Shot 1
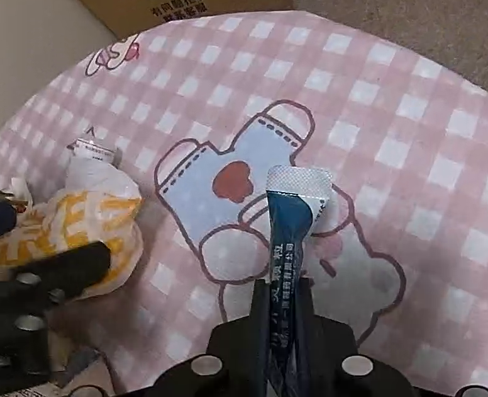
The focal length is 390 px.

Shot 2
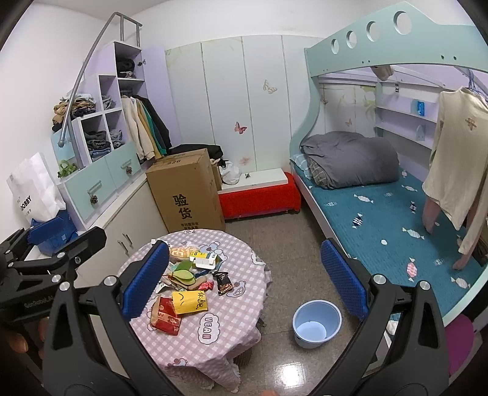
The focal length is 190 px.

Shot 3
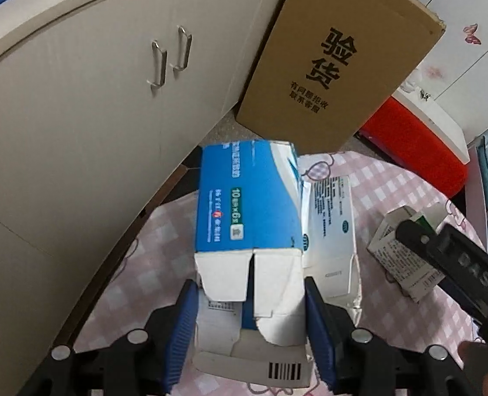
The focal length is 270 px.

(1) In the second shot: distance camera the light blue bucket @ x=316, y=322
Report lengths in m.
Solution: 0.844
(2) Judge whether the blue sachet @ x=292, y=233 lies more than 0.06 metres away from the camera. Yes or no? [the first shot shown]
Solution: Yes
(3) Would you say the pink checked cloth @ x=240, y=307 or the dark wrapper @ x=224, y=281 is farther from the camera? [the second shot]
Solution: dark wrapper
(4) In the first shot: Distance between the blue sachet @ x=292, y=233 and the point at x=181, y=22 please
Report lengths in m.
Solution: 0.183
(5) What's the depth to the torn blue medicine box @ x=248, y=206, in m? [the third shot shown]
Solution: 0.116
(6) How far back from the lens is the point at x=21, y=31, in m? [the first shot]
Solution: 0.695
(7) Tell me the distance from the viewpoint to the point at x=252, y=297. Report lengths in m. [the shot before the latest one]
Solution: 0.461
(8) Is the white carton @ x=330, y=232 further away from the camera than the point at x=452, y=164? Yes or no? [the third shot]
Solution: No
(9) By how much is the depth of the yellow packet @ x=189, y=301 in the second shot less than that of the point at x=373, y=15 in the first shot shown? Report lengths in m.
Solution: 0.606
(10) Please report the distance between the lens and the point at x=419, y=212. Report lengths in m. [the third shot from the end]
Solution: 0.143
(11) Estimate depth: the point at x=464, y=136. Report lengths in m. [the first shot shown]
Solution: 0.143
